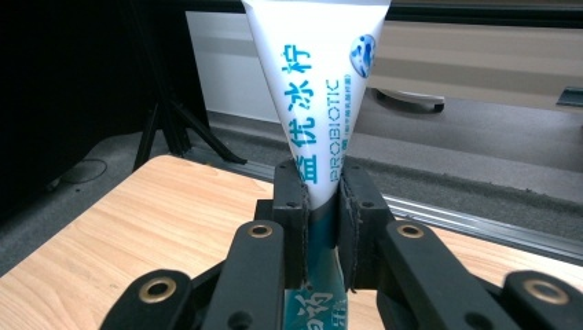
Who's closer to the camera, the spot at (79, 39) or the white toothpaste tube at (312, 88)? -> The white toothpaste tube at (312, 88).
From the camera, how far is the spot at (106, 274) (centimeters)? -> Approximately 33.3 cm.
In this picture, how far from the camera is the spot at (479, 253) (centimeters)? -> Approximately 32.6 cm.
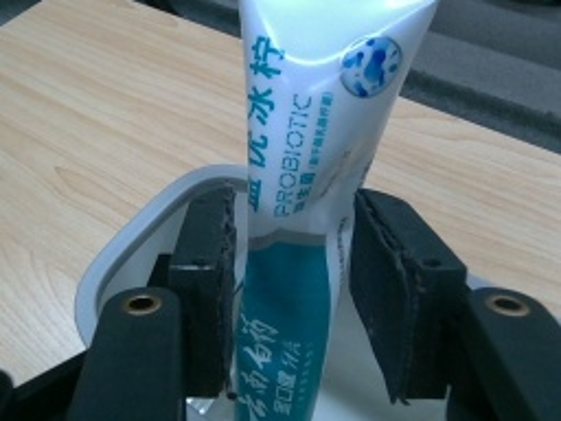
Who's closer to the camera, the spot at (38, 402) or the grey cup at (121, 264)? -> The spot at (38, 402).
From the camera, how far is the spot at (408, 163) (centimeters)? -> Approximately 31.7 cm.
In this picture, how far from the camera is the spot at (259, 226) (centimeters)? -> Approximately 9.6 cm.
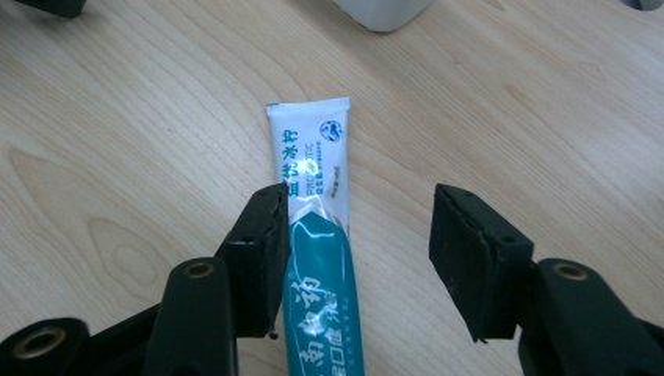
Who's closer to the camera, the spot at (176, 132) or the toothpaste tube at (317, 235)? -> The toothpaste tube at (317, 235).
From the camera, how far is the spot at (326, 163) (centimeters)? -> Approximately 17.1 cm.
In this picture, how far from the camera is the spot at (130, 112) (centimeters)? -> Approximately 18.7 cm.
